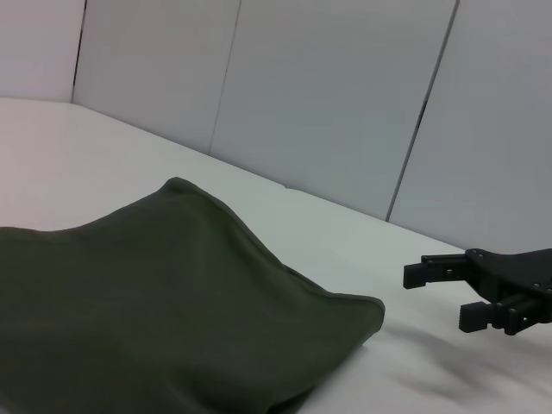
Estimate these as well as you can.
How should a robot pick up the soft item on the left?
Pinch a raised fold and lift gently
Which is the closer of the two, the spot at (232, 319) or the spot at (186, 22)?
The spot at (232, 319)
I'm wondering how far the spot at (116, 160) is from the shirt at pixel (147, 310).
Approx. 47.1 centimetres
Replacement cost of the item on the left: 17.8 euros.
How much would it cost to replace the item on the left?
Replacing it would cost 17.8 euros.
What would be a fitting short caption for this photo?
Dark green cloth on a white surface
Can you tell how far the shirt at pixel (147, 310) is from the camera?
Approx. 39.2 centimetres
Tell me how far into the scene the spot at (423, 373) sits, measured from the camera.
Approx. 41.0 centimetres
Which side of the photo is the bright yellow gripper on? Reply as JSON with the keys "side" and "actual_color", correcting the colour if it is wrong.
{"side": "right", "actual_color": "black"}
